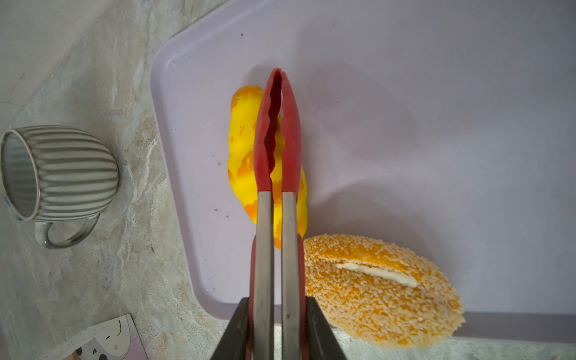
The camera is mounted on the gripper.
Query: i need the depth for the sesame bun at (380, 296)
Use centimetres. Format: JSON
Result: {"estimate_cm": 11.7}
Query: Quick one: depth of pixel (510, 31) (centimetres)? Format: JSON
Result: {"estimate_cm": 12.1}
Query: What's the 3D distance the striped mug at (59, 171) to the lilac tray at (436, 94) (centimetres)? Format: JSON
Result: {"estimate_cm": 33.2}
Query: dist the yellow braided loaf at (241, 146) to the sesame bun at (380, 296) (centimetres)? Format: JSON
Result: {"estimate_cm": 12.8}
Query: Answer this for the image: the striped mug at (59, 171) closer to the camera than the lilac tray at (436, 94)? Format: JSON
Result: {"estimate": false}
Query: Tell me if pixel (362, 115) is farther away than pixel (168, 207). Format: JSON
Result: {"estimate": false}
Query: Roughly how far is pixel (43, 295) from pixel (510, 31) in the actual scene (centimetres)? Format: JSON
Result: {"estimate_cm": 69.4}
